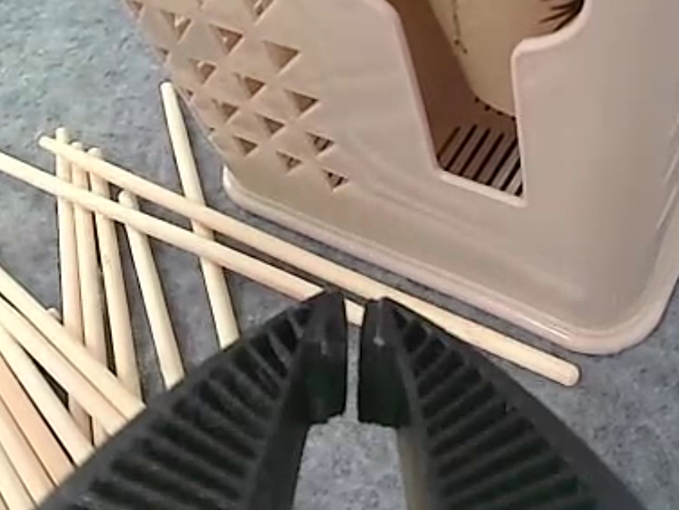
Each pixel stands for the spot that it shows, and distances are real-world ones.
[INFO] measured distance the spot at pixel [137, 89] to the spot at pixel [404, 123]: 0.166m
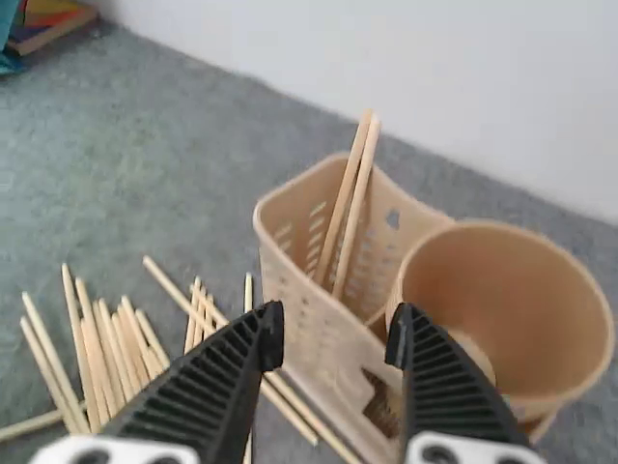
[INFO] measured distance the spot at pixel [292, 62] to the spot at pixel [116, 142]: 0.201m
